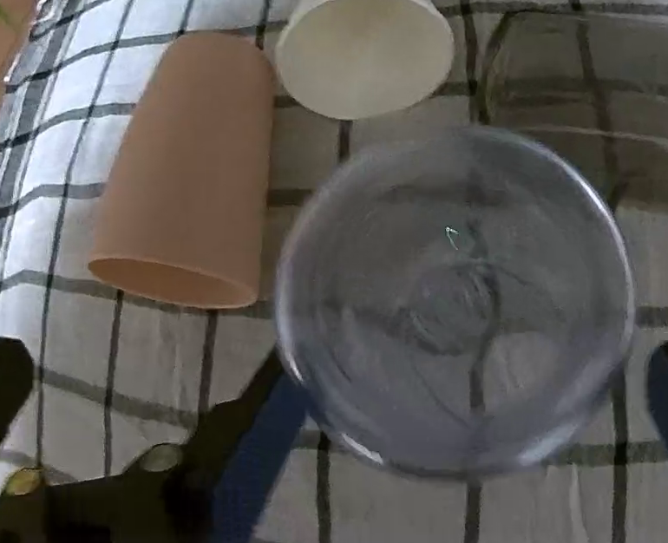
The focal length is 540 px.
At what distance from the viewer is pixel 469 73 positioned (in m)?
0.231

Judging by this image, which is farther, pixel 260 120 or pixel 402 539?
pixel 260 120

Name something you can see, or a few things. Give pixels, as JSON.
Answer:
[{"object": "clear cup", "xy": [457, 296]}]

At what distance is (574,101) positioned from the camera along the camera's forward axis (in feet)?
0.541

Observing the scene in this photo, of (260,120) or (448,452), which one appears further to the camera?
(260,120)

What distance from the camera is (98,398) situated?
0.260 meters

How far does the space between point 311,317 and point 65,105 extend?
322 mm

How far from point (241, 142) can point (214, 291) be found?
0.068 metres

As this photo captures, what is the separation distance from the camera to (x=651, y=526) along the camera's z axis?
16.1 centimetres

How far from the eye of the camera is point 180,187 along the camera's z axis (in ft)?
0.636

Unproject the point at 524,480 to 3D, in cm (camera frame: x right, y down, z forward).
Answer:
(6.7, 8.2, 18.3)

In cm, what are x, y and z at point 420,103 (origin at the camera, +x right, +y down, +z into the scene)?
(3.8, -7.7, 23.5)

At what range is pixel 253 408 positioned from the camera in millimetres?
94

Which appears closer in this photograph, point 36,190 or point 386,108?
point 386,108

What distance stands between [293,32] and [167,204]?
0.270 feet

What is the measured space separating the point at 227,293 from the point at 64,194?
0.152 meters

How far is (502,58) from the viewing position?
0.175 m

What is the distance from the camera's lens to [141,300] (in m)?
0.264
